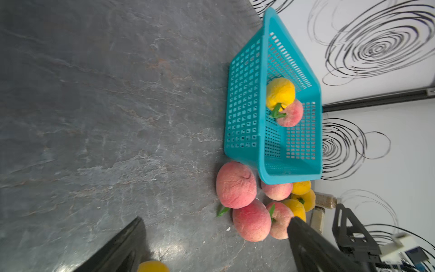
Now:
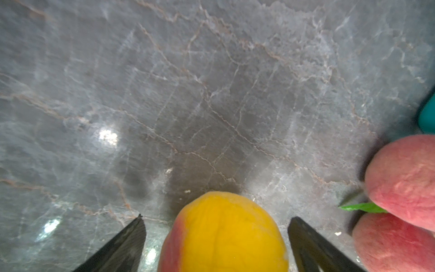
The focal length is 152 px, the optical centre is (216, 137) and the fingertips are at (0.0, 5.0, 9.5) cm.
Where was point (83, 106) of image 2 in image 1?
out of view
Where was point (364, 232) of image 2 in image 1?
[234, 220]
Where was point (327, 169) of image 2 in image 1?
[195, 204]
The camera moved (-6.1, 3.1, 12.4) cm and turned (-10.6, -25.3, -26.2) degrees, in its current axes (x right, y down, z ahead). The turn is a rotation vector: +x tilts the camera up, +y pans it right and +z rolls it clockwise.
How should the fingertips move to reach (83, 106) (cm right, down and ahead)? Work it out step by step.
Same point in image 1: out of view, so can't triangulate
Estimated depth ~ 8.1 cm
Right of the camera ~ -7.1 cm
Down from the camera ~ -1.5 cm
From the fingertips = (right, down, depth) - fingertips = (-7.1, -1.5, 8.1) - (0.0, 5.0, 9.5) = (-7.1, -6.5, -1.4) cm
Would closing now pinch that exact spot? no
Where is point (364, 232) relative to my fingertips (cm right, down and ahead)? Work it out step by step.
Same point in image 1: (234, 220)
Lens distortion: small
With the camera's turn undone = (234, 220) rotated by (10.6, 25.3, 26.2) degrees = (267, 208)
Disparity in x = 267 - 364 = -97 px
Pixels from centre = 267 - 216 = 51 px
Depth = (focal length * move right - pixels from centre * move ahead) / disparity = (152 * (-6.1) - 51 * 12.4) / (-97) = (-927.2 - 632.4) / (-97) = -1559.6 / (-97) = 16.1 cm
Right of the camera ~ 15.8 cm
Down from the camera ~ 9.4 cm
From the fingertips = (right, down, depth) - fingertips = (15.8, 9.4, 16.1) - (0.0, 5.0, 9.5) = (15.8, 4.4, 6.6) cm
Would closing now pinch that exact spot? no
